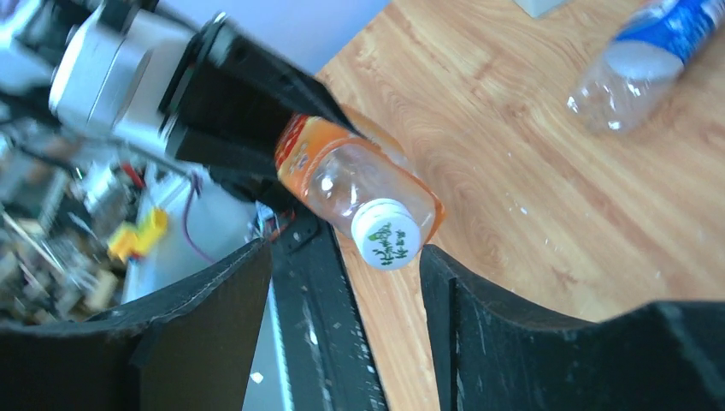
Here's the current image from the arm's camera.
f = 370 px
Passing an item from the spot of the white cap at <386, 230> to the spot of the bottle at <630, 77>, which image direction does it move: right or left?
right

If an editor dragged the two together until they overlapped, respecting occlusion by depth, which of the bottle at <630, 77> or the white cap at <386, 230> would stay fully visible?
the white cap

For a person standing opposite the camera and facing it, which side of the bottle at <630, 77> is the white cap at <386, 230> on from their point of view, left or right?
right

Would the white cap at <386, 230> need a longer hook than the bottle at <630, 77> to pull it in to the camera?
no

